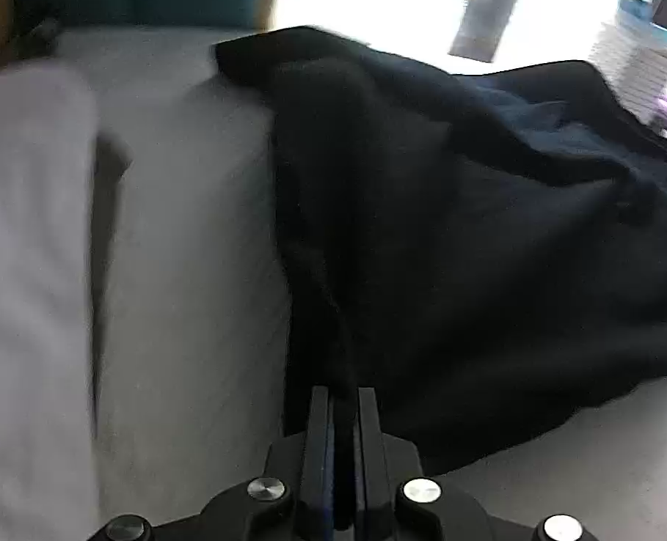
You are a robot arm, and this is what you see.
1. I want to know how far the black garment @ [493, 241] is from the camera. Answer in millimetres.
approx. 201 millimetres
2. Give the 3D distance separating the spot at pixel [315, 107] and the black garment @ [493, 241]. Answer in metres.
approx. 0.110 metres
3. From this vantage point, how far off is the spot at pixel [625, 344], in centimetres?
approx. 19.1 centimetres
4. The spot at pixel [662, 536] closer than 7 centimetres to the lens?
no
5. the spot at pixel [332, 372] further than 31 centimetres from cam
no
